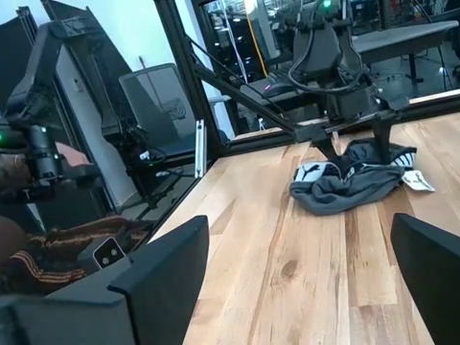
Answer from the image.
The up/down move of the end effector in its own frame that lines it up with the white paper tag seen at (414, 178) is 0.11 m down.
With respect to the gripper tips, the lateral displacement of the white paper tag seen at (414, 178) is 0.20 m right.
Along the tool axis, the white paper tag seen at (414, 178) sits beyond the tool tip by 0.33 m.
